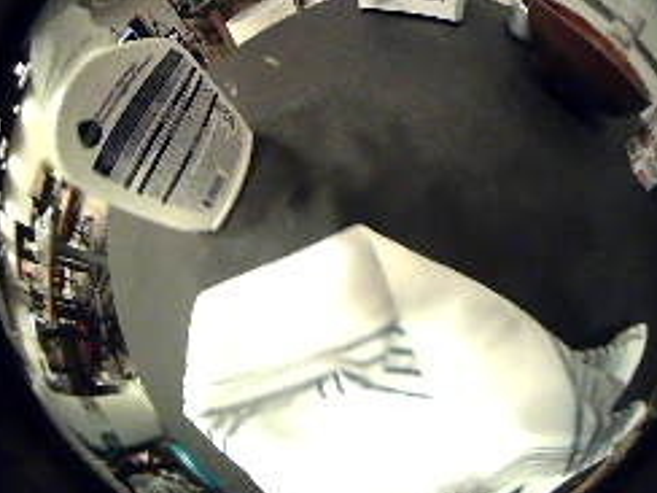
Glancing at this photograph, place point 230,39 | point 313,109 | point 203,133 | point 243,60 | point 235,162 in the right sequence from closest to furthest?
point 203,133, point 235,162, point 313,109, point 243,60, point 230,39

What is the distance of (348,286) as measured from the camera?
11.2cm

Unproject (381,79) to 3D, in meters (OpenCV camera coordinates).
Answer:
(0.047, -0.155, 0.144)

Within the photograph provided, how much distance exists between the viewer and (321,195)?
5.49 inches

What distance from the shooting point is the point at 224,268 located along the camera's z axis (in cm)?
15.1

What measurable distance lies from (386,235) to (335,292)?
4.6 cm

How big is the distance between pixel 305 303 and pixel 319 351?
0.028 m

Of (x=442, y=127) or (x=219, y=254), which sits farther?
(x=219, y=254)

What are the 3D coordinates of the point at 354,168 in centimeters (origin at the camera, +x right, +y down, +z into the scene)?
(1.8, -5.5, 13.7)

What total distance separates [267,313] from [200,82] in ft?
0.515

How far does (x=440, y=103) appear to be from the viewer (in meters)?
0.126

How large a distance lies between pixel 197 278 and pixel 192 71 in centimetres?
15.5

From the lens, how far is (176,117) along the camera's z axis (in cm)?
8.6

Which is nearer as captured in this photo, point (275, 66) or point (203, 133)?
point (203, 133)

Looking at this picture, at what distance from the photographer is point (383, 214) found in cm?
12.6

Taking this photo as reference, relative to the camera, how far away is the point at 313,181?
0.469 ft

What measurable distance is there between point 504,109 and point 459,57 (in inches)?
3.39

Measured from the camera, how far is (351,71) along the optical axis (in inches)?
6.09

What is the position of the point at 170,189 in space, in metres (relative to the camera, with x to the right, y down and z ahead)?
(-0.096, -0.029, 0.102)

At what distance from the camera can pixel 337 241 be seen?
0.122 m

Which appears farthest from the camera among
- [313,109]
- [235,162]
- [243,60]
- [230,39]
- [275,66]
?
[230,39]

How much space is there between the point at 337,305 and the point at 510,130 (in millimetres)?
189

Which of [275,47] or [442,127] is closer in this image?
[442,127]
